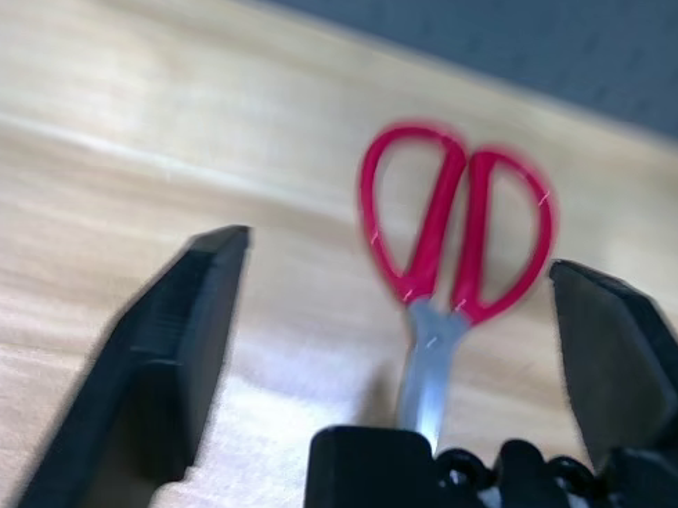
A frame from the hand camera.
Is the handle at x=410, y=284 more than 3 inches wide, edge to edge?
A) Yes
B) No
B) No
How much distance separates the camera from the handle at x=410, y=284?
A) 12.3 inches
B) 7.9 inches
B) 7.9 inches
